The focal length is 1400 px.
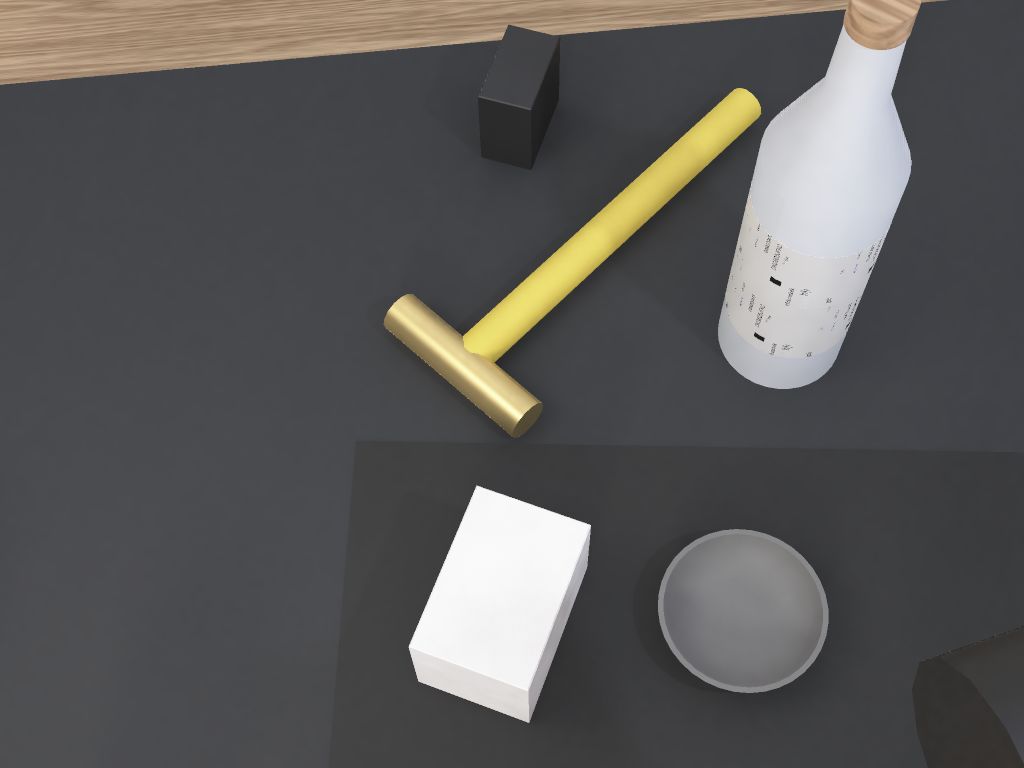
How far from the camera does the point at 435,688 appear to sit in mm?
774

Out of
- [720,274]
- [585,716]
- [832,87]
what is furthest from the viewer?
[720,274]

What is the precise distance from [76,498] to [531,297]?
0.30 meters

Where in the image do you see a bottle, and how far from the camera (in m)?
(820, 206), 0.688 m

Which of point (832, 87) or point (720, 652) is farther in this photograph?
point (720, 652)

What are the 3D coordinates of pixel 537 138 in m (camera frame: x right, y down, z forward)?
(0.017, -0.162, 0.922)

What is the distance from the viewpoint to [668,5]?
5.934 ft

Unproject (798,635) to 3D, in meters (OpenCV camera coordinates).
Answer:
(0.159, 0.140, 0.776)

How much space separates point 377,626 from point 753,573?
21.6 centimetres

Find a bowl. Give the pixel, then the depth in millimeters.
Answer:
[743, 611], 787 millimeters

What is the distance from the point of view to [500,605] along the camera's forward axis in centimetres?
72.4

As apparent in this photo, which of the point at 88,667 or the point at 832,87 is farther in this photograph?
the point at 88,667

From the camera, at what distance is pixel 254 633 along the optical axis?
79.1 centimetres

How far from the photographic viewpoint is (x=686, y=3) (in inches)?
71.25

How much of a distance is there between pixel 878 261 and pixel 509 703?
0.38 m

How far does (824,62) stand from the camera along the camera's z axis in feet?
3.18

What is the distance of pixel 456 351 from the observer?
0.84 meters

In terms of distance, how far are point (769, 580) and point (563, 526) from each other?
134 mm

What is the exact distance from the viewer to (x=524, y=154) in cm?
91.9
